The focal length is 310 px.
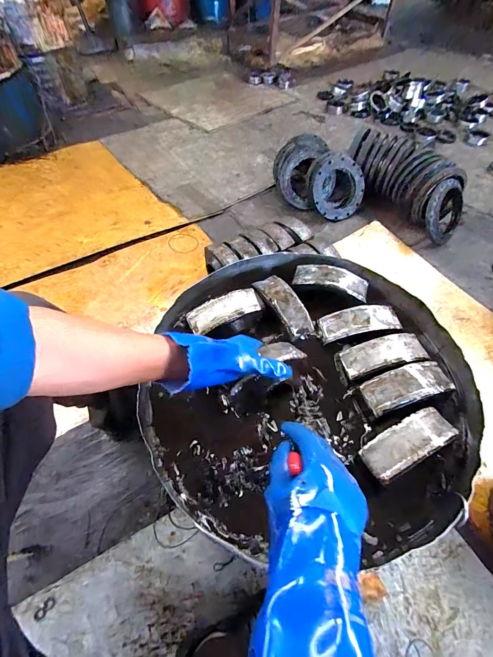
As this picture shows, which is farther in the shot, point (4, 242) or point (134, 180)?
point (134, 180)

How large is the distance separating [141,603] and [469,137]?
2.48 m

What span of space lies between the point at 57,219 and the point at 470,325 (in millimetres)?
1737

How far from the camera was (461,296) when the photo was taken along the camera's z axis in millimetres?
1171

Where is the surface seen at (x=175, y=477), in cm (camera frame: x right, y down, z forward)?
(-11.4, 23.9, 49.8)

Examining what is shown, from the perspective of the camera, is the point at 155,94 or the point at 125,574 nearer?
the point at 125,574

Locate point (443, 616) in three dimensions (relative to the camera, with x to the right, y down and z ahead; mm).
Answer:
(416, 607, 654)

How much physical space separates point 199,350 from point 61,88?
2054 millimetres

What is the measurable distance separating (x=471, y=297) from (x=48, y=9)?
2.24 meters

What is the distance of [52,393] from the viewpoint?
351 mm

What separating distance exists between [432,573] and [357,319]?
1.965 feet

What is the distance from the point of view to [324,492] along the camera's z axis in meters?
0.29

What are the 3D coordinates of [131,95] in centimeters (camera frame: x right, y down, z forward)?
(-77.8, -157.2, 209.7)

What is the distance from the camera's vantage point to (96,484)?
2.578ft

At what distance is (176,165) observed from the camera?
164.9 cm

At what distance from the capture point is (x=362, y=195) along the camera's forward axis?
54.21 inches

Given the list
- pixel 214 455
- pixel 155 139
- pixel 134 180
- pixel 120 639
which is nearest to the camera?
pixel 214 455

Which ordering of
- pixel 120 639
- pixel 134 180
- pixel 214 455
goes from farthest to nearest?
pixel 134 180 → pixel 120 639 → pixel 214 455

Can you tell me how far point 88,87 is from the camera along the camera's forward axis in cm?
206.5

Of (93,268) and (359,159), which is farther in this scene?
(359,159)

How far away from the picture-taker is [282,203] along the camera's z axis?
58.37 inches

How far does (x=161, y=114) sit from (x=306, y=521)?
7.432 feet

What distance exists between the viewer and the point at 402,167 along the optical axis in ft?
4.32
